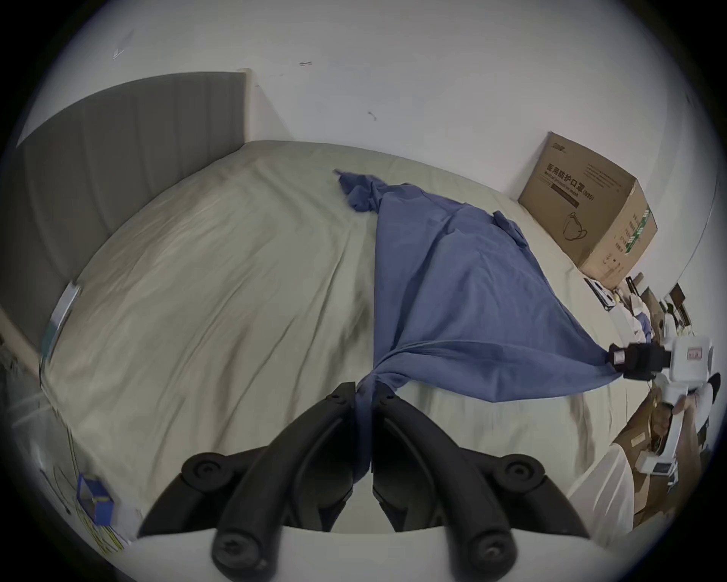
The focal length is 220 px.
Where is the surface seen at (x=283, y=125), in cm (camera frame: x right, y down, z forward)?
(-37.3, -77.3, 76.0)

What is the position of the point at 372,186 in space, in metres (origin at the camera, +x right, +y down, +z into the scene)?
(0.019, -0.224, 0.424)

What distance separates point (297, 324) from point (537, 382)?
11.20 inches

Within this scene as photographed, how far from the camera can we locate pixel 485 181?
0.939 metres

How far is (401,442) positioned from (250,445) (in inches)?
5.66

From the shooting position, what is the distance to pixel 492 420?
7.10 inches

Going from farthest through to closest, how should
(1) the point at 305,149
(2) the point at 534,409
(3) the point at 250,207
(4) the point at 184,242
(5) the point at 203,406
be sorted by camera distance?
(1) the point at 305,149 → (3) the point at 250,207 → (4) the point at 184,242 → (2) the point at 534,409 → (5) the point at 203,406

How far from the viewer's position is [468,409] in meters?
0.186

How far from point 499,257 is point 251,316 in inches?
16.44

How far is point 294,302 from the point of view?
0.235m

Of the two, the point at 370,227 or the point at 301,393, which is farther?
the point at 370,227

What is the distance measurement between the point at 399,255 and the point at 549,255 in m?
0.631

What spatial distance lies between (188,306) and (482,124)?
48.78 inches

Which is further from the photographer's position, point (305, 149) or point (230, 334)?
point (305, 149)

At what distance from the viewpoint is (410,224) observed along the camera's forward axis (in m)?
0.355

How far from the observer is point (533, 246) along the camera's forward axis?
1.756ft

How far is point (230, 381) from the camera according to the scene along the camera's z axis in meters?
0.161

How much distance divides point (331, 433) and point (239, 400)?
13.7cm

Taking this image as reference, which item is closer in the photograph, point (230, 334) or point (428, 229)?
point (230, 334)

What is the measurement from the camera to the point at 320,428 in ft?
0.217

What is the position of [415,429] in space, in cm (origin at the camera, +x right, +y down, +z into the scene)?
(1.8, 4.8, 6.5)

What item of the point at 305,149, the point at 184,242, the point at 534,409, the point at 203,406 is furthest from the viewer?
the point at 305,149

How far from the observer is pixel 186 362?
0.519 feet
